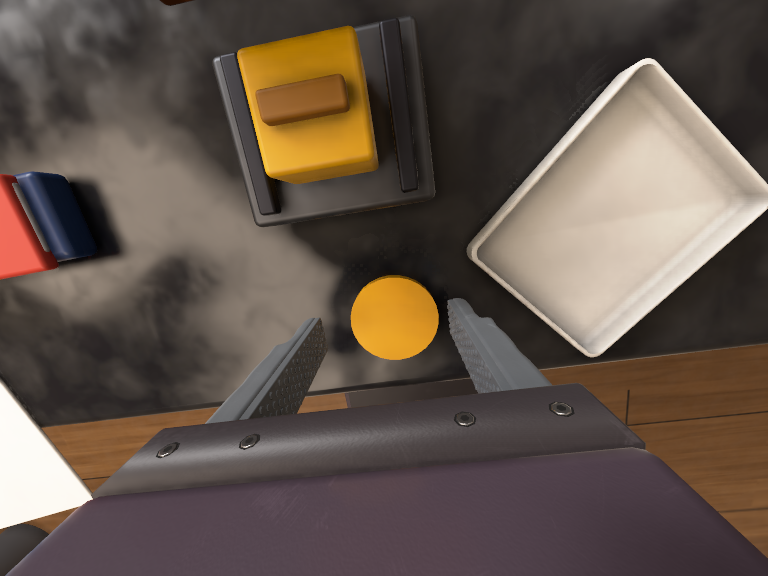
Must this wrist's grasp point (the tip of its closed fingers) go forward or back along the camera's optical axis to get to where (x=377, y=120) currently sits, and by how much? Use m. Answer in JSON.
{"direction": "back", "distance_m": 0.032}

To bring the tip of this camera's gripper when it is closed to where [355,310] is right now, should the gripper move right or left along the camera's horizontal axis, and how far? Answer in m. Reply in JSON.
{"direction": "left", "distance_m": 0.022}

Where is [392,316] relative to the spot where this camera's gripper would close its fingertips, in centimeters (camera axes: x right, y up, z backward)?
(0.5, 0.4, -2.1)

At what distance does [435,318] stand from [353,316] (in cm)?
5.9

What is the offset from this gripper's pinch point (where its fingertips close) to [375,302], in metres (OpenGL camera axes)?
(-0.007, 0.014, -0.019)

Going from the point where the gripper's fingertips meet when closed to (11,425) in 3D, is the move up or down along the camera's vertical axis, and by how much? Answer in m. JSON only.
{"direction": "down", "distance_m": 0.097}

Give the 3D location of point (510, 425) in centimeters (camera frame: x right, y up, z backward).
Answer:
(2.7, -2.9, -5.9)

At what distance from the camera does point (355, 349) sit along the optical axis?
22.2 centimetres

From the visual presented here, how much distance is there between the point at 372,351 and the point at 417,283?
0.062 metres

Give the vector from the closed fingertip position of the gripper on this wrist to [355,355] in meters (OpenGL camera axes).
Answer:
(-0.024, -0.029, -0.039)

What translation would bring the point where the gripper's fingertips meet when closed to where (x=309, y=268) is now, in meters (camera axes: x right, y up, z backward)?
(-0.055, 0.039, -0.022)

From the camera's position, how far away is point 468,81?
0.564 feet

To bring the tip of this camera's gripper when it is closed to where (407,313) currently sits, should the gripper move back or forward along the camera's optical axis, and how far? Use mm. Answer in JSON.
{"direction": "forward", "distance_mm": 20}

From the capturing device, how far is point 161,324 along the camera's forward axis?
22.2cm

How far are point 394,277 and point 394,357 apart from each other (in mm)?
62

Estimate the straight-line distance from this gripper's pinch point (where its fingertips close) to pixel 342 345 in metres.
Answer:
0.054

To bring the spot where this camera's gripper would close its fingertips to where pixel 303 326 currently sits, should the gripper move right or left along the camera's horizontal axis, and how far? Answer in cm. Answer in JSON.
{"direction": "left", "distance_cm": 4.9}

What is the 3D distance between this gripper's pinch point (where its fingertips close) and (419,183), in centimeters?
8.9

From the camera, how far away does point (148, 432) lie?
117.4 cm

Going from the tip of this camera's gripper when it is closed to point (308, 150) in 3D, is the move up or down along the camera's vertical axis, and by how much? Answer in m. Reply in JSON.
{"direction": "up", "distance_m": 0.084}
